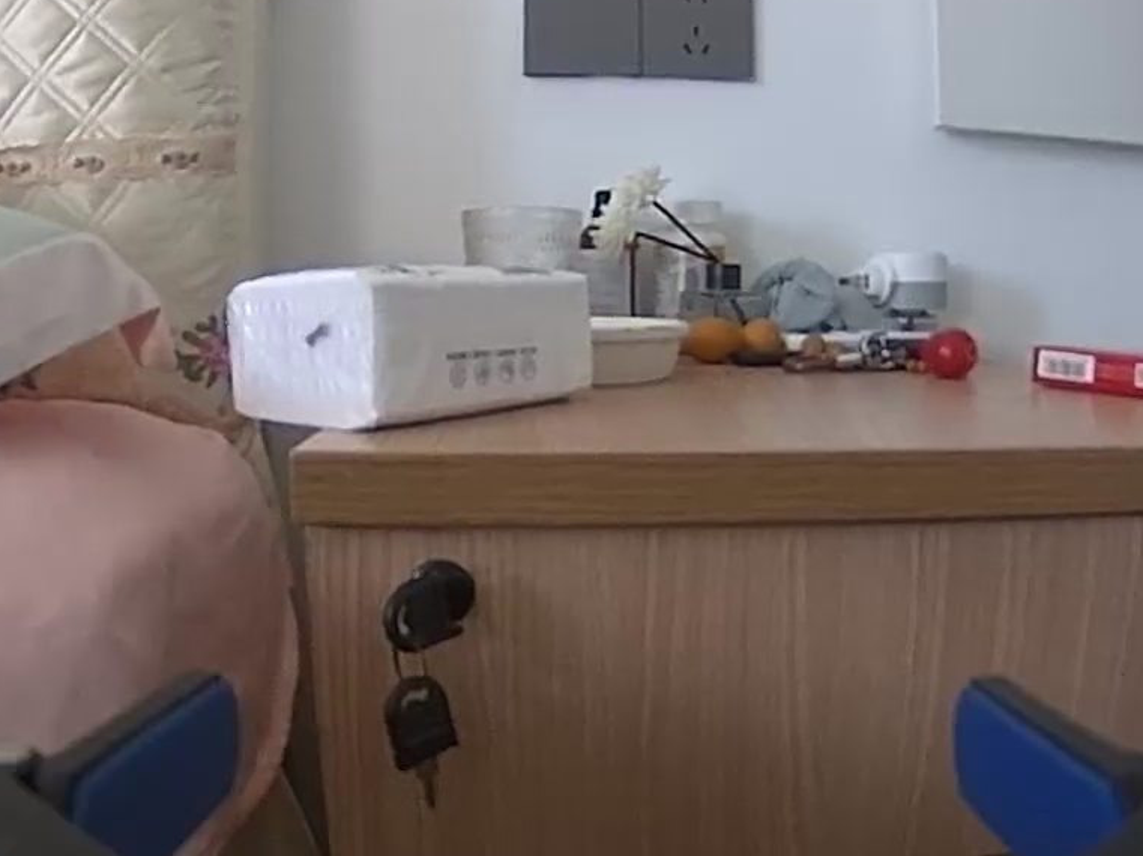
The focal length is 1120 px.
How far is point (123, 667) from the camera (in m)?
0.38
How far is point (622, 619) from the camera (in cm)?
38.1
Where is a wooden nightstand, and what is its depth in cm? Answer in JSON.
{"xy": [814, 464], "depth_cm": 36.9}
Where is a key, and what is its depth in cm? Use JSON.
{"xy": [419, 720], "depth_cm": 35.1}
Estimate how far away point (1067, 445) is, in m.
0.38
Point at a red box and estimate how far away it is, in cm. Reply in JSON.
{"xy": [1115, 370], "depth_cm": 52.9}
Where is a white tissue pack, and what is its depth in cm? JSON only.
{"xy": [409, 344], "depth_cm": 40.6}
